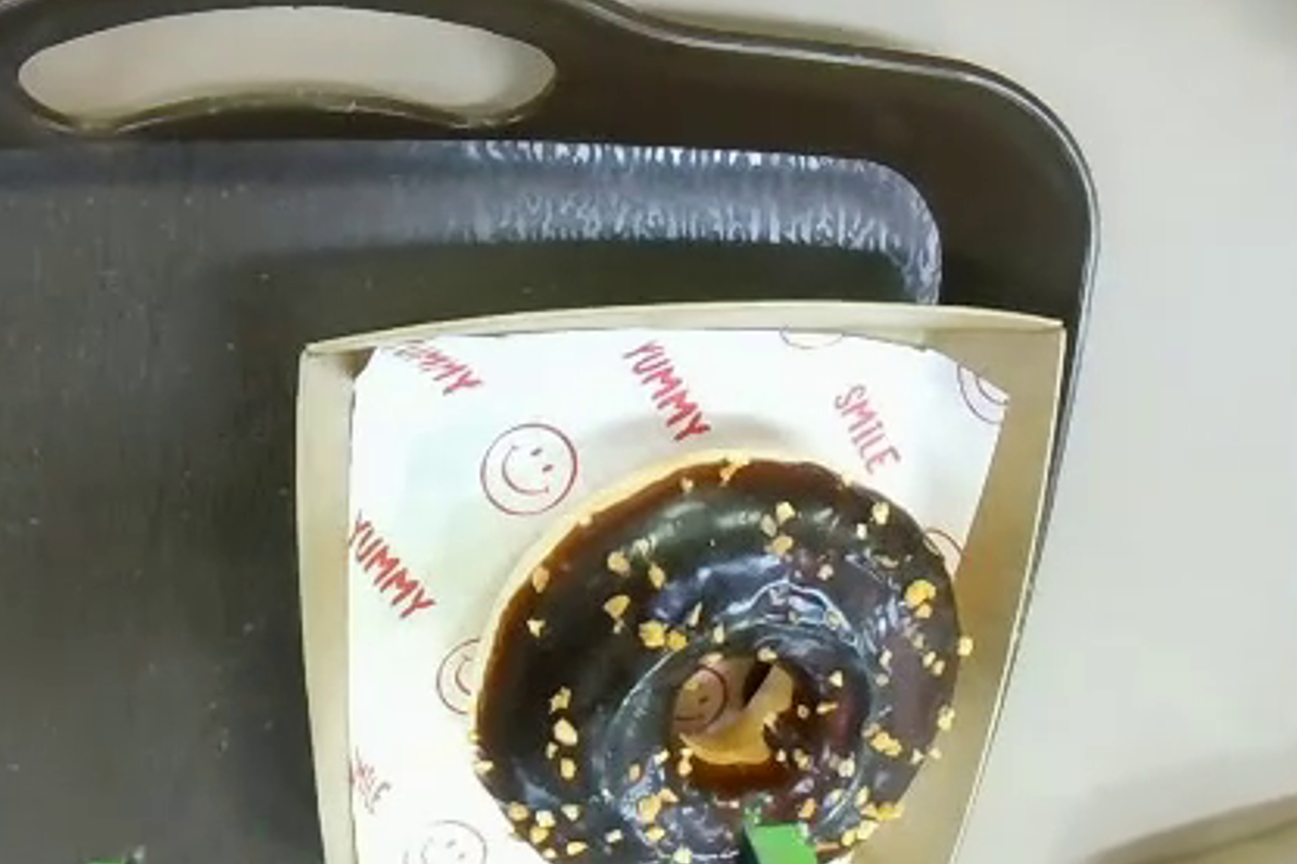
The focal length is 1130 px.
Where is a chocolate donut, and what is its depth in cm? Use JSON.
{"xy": [774, 572], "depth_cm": 18.5}
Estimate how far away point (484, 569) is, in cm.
20.6
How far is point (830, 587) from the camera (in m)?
0.19
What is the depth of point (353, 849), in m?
0.20
